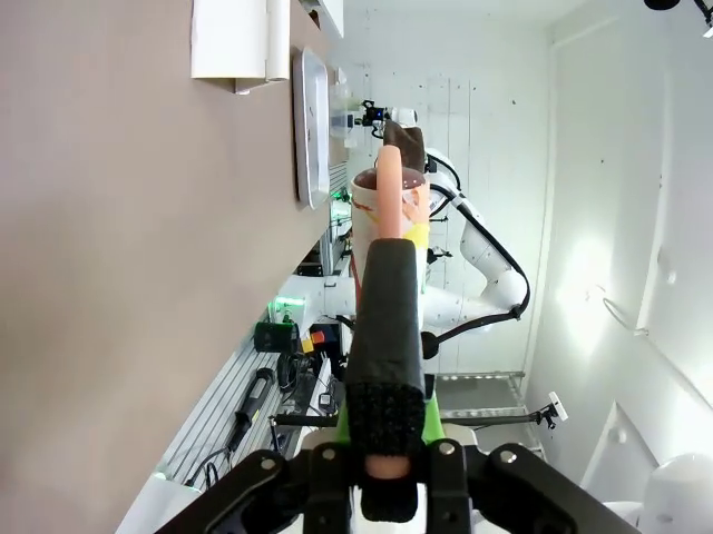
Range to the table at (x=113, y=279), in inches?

Approximately 10.5 in.

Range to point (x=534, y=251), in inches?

Approximately 150.9 in.

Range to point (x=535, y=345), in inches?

Approximately 158.8 in.

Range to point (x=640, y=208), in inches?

Approximately 83.0 in.

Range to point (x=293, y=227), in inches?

Approximately 32.1 in.

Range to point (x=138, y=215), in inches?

Approximately 11.7 in.

